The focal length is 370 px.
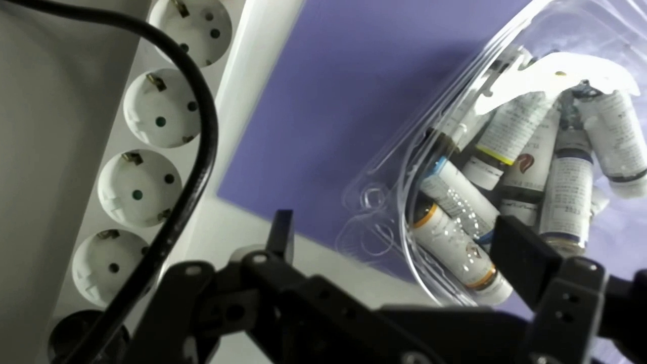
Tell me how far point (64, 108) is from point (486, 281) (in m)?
0.272

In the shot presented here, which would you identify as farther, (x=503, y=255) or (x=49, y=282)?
(x=49, y=282)

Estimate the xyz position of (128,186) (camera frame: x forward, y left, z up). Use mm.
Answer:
(202, 107, -1)

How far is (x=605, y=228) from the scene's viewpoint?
254mm

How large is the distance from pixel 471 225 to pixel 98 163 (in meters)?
0.227

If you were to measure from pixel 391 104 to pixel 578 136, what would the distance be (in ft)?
0.388

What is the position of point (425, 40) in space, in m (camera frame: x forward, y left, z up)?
(0.240, -0.065, 0.093)

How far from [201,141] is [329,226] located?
4.55 inches

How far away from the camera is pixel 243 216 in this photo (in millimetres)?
233

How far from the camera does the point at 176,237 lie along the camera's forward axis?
0.428ft

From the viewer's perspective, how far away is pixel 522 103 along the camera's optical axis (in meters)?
0.212

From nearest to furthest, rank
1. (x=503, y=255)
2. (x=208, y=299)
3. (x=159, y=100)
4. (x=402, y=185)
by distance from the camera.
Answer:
(x=208, y=299)
(x=503, y=255)
(x=402, y=185)
(x=159, y=100)

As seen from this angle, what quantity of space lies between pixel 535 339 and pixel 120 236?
199 mm

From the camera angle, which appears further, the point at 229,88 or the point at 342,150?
the point at 342,150

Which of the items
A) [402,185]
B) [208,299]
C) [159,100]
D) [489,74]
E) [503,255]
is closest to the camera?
[208,299]

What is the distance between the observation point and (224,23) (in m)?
0.200

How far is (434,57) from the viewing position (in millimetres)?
241

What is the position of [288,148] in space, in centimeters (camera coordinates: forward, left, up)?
(23.4, 2.4, 2.2)

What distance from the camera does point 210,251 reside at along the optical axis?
0.762 feet

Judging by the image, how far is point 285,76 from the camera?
0.232 m

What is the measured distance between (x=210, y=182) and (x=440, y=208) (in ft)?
0.468

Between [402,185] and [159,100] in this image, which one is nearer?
[402,185]

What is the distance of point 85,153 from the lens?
220 millimetres
